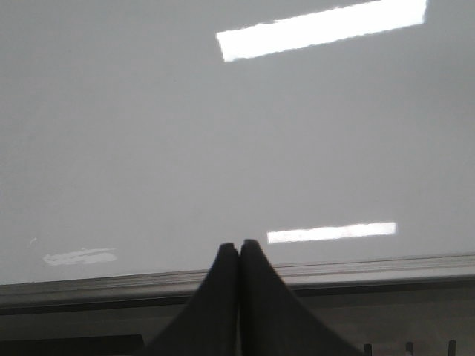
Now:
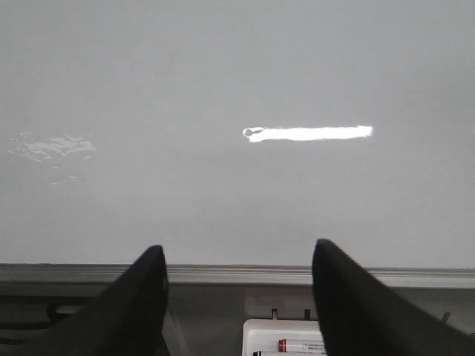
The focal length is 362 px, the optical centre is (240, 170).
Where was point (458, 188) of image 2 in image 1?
[464, 162]
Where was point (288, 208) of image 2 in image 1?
[287, 198]
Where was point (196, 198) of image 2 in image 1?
[192, 197]
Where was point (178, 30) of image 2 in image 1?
[176, 47]
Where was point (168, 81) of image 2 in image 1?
[166, 90]
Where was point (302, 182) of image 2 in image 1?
[299, 171]
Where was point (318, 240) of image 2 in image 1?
on the gripper
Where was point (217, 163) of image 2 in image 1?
[212, 160]
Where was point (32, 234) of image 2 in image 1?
[22, 250]
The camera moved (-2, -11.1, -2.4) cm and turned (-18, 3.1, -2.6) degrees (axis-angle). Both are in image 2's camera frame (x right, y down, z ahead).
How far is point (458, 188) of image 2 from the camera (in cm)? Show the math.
Match in image 1: (464, 162)
Lens distortion: small
Without the rotation = (464, 162) rotated by (18, -3.1, 2.6) degrees = (451, 56)
Disparity in y = 56 - 188 = -132 px
Pixels from centre = 56 - 170 = -114 px
Depth = (focal length × move down - pixels from centre × move ahead) / disparity = (362 × (-11.1) - (-114) × (-2.4)) / (-132) = (-4018.2 - 273.6) / (-132) = -4291.8 / (-132) = 32.5 cm
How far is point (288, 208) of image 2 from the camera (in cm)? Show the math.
Match in image 1: (287, 198)
Lens distortion: small
Without the rotation = (287, 198) rotated by (18, -3.1, 2.6) degrees = (269, 84)
Disparity in y = 84 - 208 = -124 px
Pixels from centre = 84 - 170 = -86 px
Depth = (focal length × move down - pixels from centre × move ahead) / disparity = (362 × (-11.1) - (-86) × (-2.4)) / (-124) = (-4018.2 - 206.4) / (-124) = -4224.6 / (-124) = 34.1 cm
